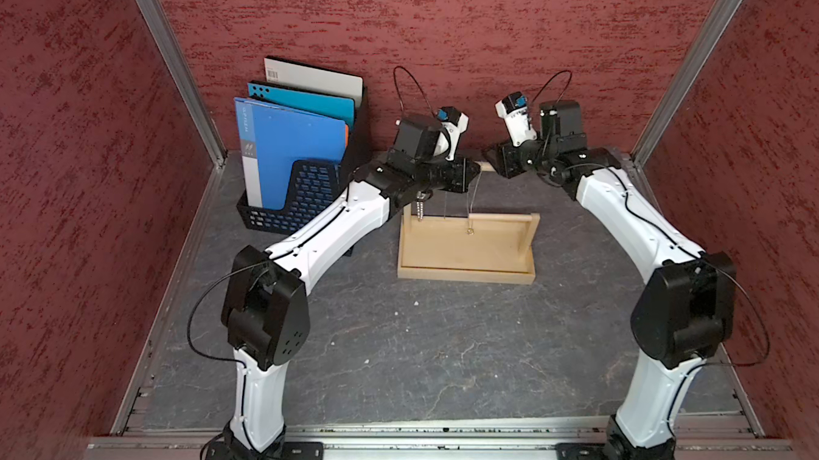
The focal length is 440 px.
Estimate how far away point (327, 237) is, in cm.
55.3
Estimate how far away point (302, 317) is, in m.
0.52
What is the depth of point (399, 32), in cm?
97.7
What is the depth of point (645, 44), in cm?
100.8
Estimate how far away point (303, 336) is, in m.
0.55
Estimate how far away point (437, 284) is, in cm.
97.9
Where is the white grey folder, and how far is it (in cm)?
(311, 79), 99.7 cm
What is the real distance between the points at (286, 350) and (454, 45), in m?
0.76
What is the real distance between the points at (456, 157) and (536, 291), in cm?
40.8
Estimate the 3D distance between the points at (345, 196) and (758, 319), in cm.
83.5
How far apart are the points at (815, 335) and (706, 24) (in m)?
0.64
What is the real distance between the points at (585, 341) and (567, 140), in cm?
45.3
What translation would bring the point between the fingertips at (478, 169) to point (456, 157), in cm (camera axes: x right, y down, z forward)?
-5.3, -1.6, -9.2
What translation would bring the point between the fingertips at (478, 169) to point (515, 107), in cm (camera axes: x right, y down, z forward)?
5.6, -10.7, -6.4
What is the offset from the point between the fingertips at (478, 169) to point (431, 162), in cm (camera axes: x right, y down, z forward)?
-9.5, -0.6, -11.1
